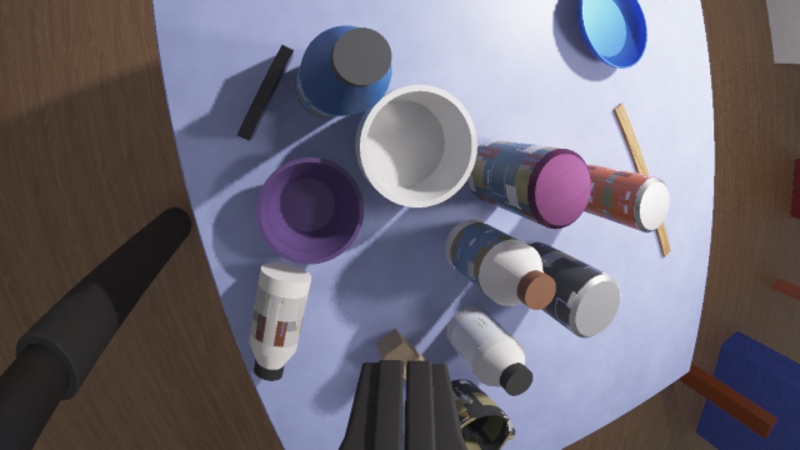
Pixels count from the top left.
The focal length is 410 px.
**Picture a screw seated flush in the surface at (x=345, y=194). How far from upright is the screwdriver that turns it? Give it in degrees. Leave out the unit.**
60

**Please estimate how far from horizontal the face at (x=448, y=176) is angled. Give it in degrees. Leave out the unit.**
85

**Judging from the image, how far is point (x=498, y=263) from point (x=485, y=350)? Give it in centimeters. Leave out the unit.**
10

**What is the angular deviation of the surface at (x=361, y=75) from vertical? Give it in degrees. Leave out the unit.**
90

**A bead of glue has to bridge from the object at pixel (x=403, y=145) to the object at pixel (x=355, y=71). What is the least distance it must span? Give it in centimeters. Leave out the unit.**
1

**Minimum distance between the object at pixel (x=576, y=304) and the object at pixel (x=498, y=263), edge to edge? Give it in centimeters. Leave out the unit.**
3

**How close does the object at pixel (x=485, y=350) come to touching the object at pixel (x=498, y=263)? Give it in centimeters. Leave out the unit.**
4

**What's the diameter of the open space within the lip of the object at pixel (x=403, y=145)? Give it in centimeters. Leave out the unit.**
9

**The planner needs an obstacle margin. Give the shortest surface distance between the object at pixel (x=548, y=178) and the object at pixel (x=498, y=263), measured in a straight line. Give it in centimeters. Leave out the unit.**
2

